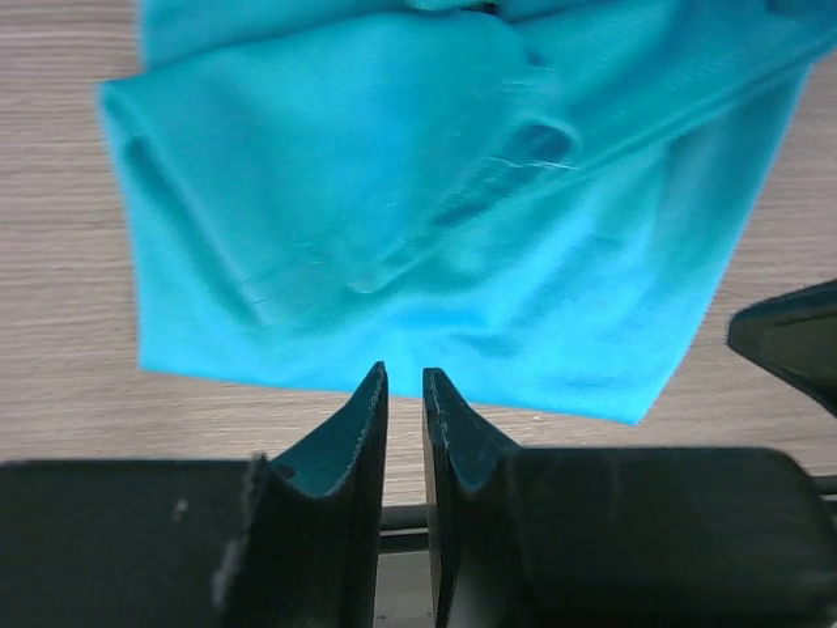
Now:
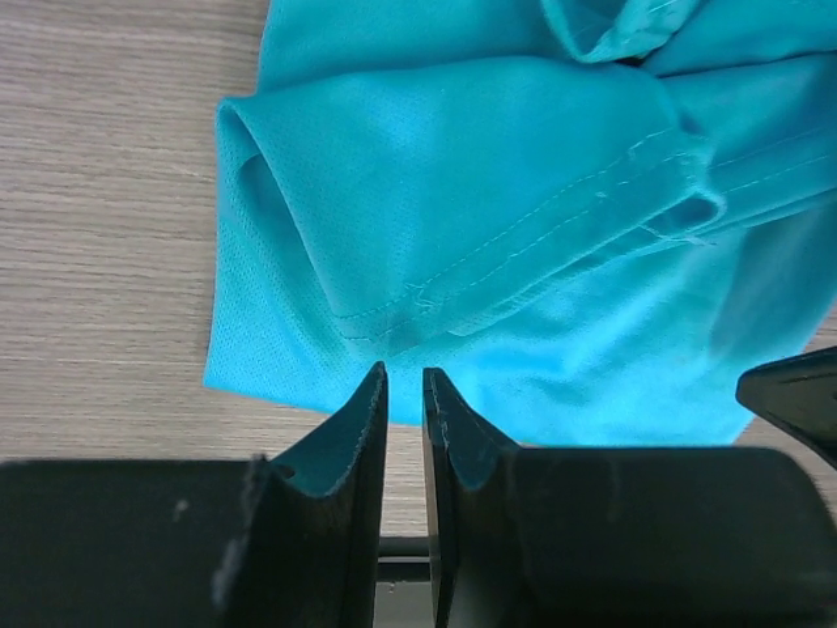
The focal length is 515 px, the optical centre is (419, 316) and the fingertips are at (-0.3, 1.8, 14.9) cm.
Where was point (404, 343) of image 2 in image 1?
[304, 301]
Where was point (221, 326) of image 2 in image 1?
[148, 309]
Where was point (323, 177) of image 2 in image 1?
[205, 148]
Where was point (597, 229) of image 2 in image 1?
[457, 168]
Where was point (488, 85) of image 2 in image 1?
[348, 45]
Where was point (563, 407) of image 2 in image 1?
[492, 361]
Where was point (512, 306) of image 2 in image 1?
[407, 258]
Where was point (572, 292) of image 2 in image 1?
[477, 243]
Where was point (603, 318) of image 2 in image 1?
[515, 266]
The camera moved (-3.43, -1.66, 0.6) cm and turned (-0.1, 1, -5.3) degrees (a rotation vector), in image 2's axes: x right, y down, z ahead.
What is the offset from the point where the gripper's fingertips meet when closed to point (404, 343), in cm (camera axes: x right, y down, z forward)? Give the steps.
Match in image 1: (304, 301)
Lens distortion: small
With the camera's turn undone = (304, 301) rotated by (0.1, -1, 5.3) degrees = (296, 289)
Disparity in x = 296 - 404 = -108 px
Pixels from centre = 296 - 419 = -123 px
Depth = (focal length * move right - pixels from centre * move ahead) / disparity = (515 * (-3.43) - (-123) * 0.6) / (-108) = (-1766.45 - (-73.8)) / (-108) = -1692.65 / (-108) = 15.7 cm
Right of the camera = (x - centre x) * depth / focal length = (404 - 419) * 15.7 / 515 = -0.5 cm
Down from the camera = (y - centre y) * depth / focal length = (343 - 316) * 15.7 / 515 = 0.8 cm
Offset = (right, down, depth) - fingertips = (-0.5, 0.8, 15.7) - (-0.3, 1.8, 14.9) = (-0.2, -1.0, 0.8) cm
Would the fingertips close on that exact spot? maybe
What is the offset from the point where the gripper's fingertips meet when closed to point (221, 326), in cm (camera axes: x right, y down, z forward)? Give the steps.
Match in image 1: (148, 309)
Lens distortion: small
With the camera's turn undone = (148, 309) rotated by (0.1, -1, 5.3) degrees = (138, 282)
Disparity in x = 138 - 221 = -83 px
Pixels from centre = 138 - 419 = -281 px
Depth = (focal length * move right - pixels from centre * move ahead) / disparity = (515 * (-3.43) - (-281) * 0.6) / (-83) = (-1766.45 - (-168.6)) / (-83) = -1597.85 / (-83) = 19.3 cm
Right of the camera = (x - centre x) * depth / focal length = (221 - 419) * 19.3 / 515 = -7.4 cm
Down from the camera = (y - centre y) * depth / focal length = (326 - 316) * 19.3 / 515 = 0.4 cm
Offset = (right, down, depth) - fingertips = (-7.4, 0.4, 19.3) - (-0.3, 1.8, 14.9) = (-7.1, -1.4, 4.4) cm
Would the fingertips close on that exact spot? no
